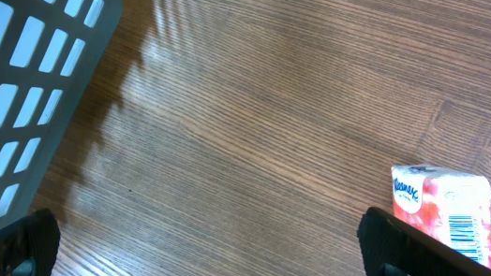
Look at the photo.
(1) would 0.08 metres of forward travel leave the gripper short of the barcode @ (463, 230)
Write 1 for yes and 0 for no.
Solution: 0
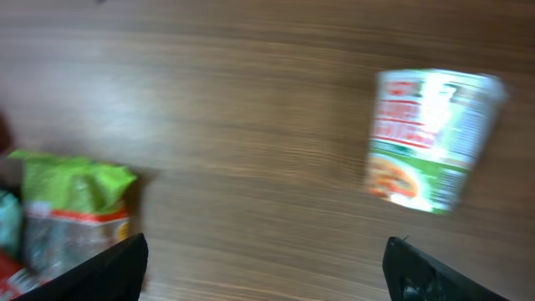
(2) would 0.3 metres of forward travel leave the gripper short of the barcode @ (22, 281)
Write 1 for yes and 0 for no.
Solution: 0
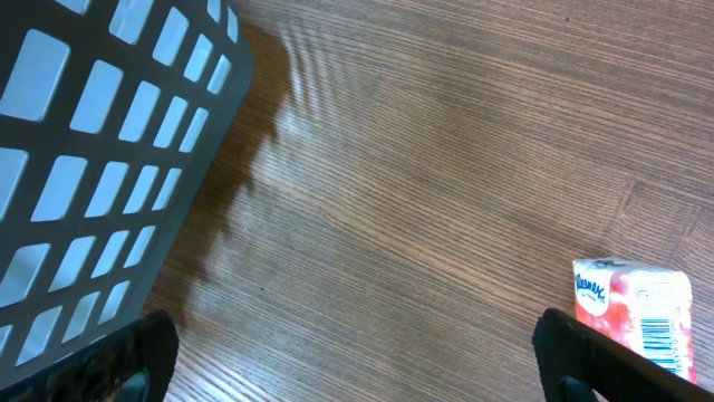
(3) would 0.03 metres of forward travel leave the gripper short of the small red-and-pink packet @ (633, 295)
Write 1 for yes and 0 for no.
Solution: 1
